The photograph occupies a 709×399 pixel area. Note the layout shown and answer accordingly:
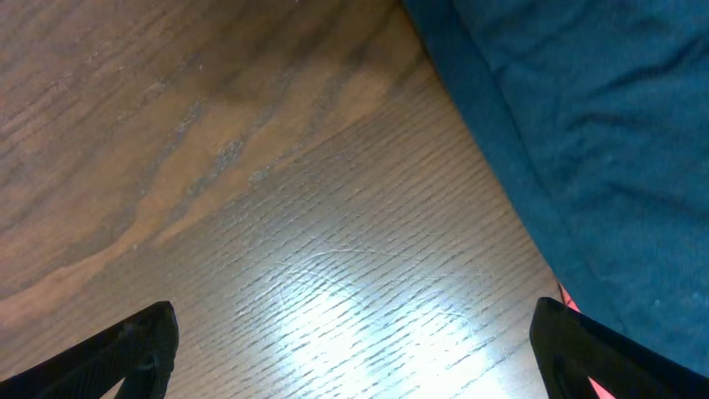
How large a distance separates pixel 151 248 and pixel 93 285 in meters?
0.041

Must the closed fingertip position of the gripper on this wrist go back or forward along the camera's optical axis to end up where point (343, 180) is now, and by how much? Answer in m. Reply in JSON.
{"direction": "forward", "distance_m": 0.086}

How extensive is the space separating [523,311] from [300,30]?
18.5cm

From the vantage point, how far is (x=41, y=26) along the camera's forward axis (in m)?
0.168

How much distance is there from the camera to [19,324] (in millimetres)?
200

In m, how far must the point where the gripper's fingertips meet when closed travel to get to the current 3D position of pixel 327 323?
0.108

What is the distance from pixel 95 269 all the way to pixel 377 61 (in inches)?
7.25

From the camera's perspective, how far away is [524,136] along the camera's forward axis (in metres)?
0.166

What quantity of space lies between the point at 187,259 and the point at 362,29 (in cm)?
14.7

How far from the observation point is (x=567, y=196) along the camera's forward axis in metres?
0.169

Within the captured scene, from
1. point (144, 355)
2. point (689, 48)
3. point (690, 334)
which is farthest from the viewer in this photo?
point (690, 334)

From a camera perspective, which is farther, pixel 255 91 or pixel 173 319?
pixel 255 91

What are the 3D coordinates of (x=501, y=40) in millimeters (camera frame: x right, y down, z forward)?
(67, -70, 159)

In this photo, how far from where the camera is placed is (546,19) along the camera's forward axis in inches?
6.17

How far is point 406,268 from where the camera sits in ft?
0.624

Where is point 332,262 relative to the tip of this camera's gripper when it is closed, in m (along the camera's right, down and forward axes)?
(-0.009, -0.001, 0.095)

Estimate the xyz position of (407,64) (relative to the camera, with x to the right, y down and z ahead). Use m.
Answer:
(0.026, -0.063, 0.170)

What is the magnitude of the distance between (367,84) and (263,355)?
0.156 m

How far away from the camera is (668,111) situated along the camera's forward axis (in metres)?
0.159

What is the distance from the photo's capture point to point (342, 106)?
0.174 m

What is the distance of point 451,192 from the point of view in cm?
18.2

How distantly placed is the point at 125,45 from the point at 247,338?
0.161m

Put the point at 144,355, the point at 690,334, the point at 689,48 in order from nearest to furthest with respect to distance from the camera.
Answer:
the point at 144,355 → the point at 689,48 → the point at 690,334

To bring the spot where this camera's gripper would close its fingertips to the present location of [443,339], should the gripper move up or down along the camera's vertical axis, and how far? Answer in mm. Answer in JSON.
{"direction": "down", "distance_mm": 44}

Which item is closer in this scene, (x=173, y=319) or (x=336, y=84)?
(x=173, y=319)

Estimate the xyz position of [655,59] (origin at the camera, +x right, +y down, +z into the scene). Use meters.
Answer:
(0.134, -0.061, 0.157)
